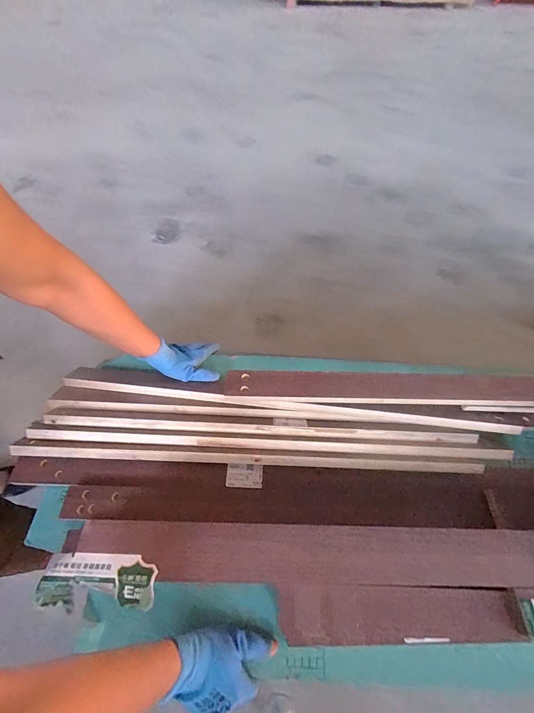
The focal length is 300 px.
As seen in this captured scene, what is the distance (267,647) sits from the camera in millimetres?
409

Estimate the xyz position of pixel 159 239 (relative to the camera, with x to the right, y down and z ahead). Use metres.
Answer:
(-0.610, -0.662, 1.729)

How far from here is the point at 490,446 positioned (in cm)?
52.9

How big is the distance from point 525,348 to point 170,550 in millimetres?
1775

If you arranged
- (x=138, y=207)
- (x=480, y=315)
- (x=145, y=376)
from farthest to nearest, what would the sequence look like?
(x=138, y=207)
(x=480, y=315)
(x=145, y=376)

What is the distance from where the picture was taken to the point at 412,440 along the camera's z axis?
1.752 ft

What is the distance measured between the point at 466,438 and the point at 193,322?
4.089ft

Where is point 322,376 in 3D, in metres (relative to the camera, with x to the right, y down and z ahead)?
(0.089, 0.032, 0.490)

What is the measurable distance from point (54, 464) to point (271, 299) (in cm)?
118.8

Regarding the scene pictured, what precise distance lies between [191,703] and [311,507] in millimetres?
273

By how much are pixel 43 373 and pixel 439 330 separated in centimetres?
189.7

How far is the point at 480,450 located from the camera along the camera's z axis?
525mm

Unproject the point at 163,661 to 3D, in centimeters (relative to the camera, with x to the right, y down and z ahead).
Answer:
(-11.7, 34.5, 34.5)

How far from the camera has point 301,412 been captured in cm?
55.5

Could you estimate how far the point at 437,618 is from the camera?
0.41 m

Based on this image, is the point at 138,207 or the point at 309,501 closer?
the point at 309,501

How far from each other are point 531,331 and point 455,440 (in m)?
1.33

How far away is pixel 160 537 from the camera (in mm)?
386

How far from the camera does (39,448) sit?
1.722ft

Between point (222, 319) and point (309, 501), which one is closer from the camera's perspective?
point (309, 501)

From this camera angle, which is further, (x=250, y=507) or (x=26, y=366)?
(x=26, y=366)

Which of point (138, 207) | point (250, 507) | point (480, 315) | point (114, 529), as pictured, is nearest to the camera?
point (114, 529)

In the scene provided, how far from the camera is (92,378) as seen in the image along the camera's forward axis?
609 millimetres
